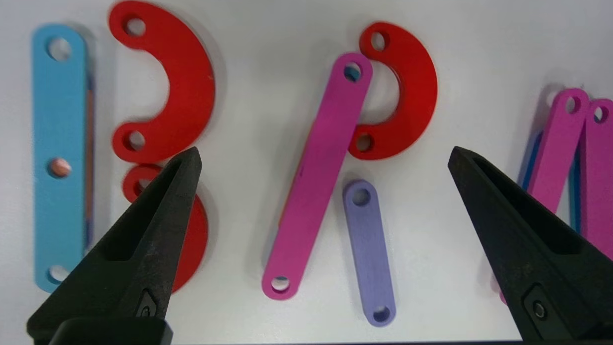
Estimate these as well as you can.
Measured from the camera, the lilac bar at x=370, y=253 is 0.176 m away.
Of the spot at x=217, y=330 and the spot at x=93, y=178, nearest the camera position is the spot at x=93, y=178.
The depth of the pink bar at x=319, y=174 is 0.162 m.
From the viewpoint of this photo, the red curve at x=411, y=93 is 0.164 m away.
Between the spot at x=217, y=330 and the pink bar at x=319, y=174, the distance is 0.104 m.
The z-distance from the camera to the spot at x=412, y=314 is 0.196 m.
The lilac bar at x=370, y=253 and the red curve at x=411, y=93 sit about 0.087 m from each other.
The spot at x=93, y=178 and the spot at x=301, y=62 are 0.115 m apart.
